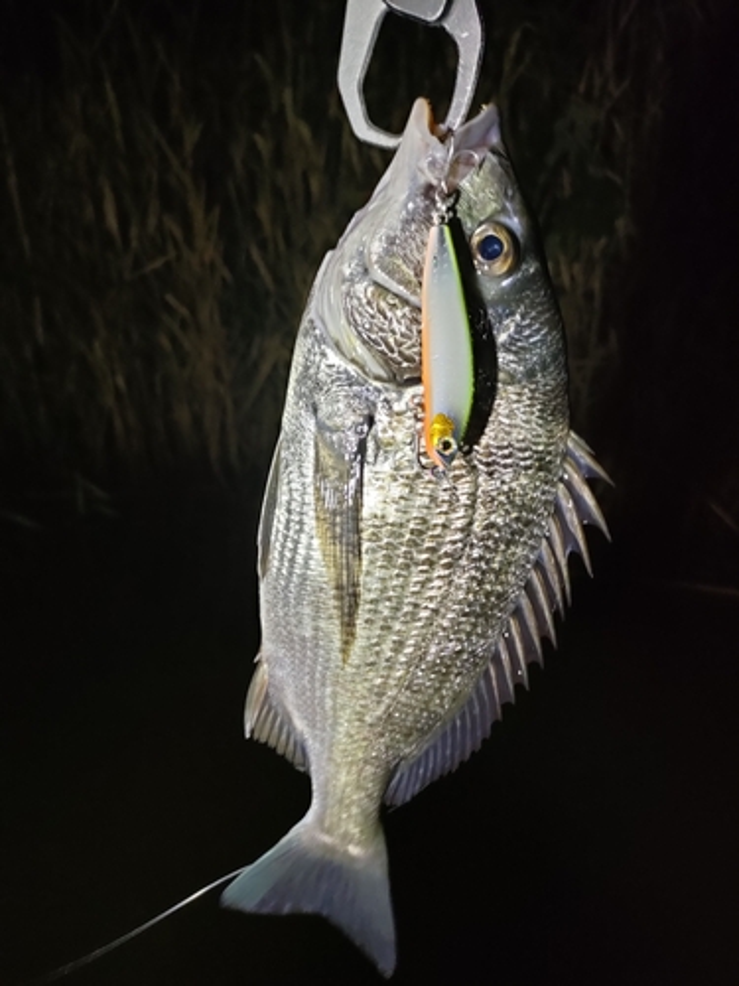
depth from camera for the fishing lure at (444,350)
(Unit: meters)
0.389

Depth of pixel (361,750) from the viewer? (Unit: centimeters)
51.4

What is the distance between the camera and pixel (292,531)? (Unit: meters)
0.475

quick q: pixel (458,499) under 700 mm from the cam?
yes

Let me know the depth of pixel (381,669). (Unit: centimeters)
49.0

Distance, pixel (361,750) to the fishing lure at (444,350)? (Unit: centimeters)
21.9

